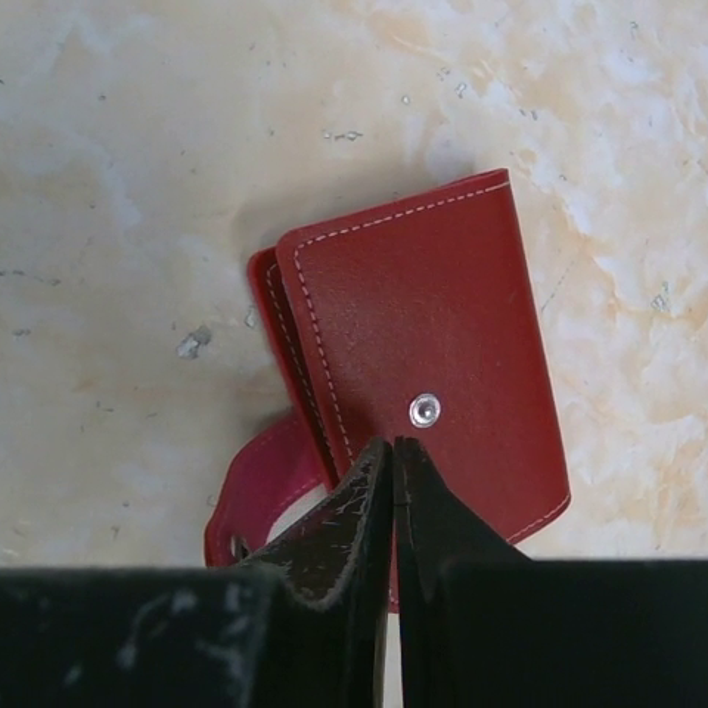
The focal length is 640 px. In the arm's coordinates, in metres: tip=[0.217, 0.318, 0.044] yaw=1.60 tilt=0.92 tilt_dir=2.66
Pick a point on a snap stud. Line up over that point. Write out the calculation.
Snap stud: pixel (424, 410)
Where the gripper would land: (338, 424)
Offset right in the image ≈ 0.012 m
Offset up in the image ≈ 0.007 m
Image right, in the arm's axes = (cos(yaw), sin(yaw)) = (cos(1.60), sin(1.60)) = (-0.029, 1.000)
Image up, in the arm's axes = (-sin(yaw), cos(yaw)) = (-1.000, -0.029)
Move = offset right × image right + offset up × image up = 0.012 × (-0.029, 1.000) + 0.007 × (-1.000, -0.029) = (-0.007, 0.012) m
Target = tip + move = (0.217, 0.318) + (-0.007, 0.012) = (0.210, 0.330) m
Length of the move = √((-0.007)² + 0.012²) = 0.014 m
Lined up already (within 0.02 m)? 0.014 < 0.02, so yes
